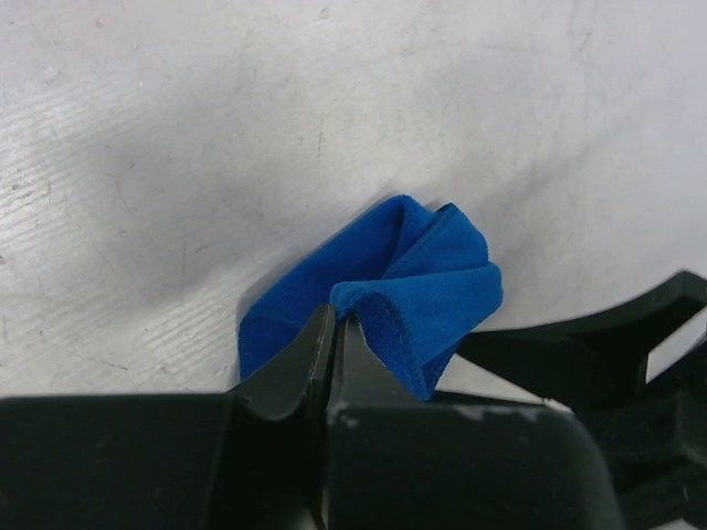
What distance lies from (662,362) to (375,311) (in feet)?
1.439

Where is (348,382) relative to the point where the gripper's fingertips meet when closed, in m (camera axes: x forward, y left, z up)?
(-0.066, -0.004, -0.005)

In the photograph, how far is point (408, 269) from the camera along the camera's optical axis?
0.241 meters

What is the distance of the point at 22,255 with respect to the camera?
0.170 metres

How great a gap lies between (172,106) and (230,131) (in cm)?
2.6

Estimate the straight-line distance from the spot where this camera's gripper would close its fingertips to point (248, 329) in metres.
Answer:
0.086

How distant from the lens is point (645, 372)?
0.702 feet

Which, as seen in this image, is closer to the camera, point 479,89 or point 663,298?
point 663,298

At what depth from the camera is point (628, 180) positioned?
0.361m

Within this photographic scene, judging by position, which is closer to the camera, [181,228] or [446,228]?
[181,228]

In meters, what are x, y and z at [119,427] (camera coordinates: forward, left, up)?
(0.032, 0.017, -0.012)

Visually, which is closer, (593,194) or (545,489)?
(545,489)

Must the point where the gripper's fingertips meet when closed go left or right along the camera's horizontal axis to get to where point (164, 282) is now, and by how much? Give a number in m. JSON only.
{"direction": "left", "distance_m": 0.081}

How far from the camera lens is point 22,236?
0.169 metres

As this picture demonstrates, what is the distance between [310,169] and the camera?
0.222m

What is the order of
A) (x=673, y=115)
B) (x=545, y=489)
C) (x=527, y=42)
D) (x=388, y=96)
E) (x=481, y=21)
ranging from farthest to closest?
(x=673, y=115) > (x=527, y=42) > (x=481, y=21) > (x=388, y=96) > (x=545, y=489)

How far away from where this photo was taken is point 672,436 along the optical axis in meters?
0.139

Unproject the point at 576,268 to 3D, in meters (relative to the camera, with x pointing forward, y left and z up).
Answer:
(0.349, -0.182, 0.001)

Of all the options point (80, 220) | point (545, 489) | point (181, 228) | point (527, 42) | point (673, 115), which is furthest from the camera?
point (673, 115)

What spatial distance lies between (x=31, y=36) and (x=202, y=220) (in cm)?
9.1

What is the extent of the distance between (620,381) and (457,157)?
0.153 metres

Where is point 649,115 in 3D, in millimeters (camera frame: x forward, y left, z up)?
(359, -249, 129)

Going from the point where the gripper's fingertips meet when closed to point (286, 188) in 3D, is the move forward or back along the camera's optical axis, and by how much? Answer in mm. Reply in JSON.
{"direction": "forward", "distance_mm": 68}

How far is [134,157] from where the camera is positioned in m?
0.182

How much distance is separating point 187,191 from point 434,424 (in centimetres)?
18.8

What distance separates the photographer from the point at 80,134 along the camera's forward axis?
17.2 centimetres

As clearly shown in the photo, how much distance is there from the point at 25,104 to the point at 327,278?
0.488 feet
